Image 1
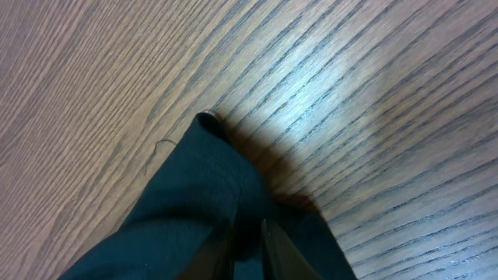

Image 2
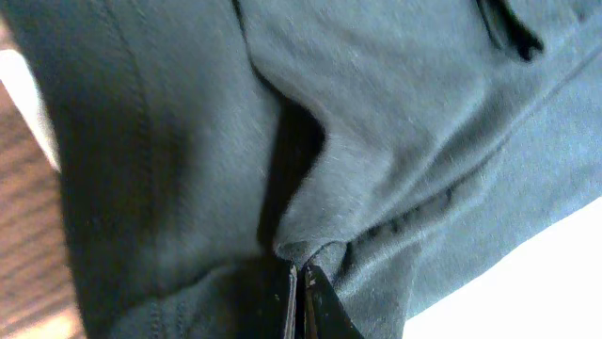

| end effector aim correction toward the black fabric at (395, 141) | 36 millimetres to the right / 31 millimetres up |
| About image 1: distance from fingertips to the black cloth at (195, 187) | 73 millimetres |
